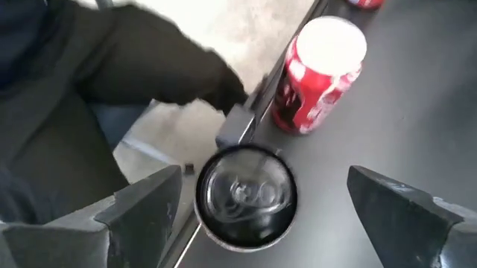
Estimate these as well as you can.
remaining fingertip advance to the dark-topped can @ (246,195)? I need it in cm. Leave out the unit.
0.8
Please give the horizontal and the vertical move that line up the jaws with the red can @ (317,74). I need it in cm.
right by 4.9 and up by 3.3
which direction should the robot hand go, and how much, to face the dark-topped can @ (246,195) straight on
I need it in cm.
left by 0.8 and down by 1.6
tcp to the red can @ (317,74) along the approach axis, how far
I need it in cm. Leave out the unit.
10.1
